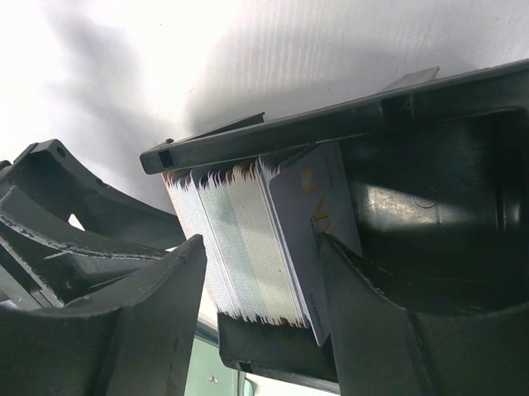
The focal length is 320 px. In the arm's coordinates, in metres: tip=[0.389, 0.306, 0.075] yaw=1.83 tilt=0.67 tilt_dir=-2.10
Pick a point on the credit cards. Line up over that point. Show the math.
Credit cards: at (248, 247)
Spot straight below the gripper: (268, 231)
Error right in the picture ≈ -0.012 m
Error up in the picture ≈ -0.013 m
Picture right, in the arm's axes = (cos(yaw), sin(yaw)) = (cos(1.83), sin(1.83)) = (-0.256, 0.967)
Picture up, in the arm's axes = (-sin(yaw), cos(yaw)) = (-0.967, -0.256)
Move = error right * picture right + error up * picture up = -0.012 * (-0.256, 0.967) + (-0.013) * (-0.967, -0.256) = (0.016, -0.008) m
Goal = tip + move = (0.389, 0.306) + (0.016, -0.008) = (0.405, 0.298) m
Distance to move = sqrt(0.016^2 + (-0.008)^2) = 0.018 m
Lined up already (within 0.02 m)? 0.018 < 0.02, so yes
